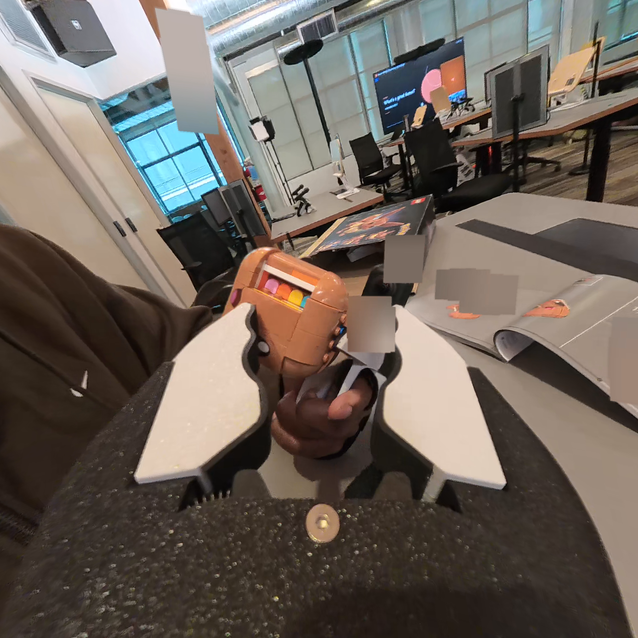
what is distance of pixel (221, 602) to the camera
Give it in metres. 0.040 m
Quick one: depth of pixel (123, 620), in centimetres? 3.9 cm
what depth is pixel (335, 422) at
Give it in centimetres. 20.8 cm
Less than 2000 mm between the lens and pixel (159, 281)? nope
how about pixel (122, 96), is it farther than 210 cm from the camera yep
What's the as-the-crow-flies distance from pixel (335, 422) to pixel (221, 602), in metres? 0.174 m
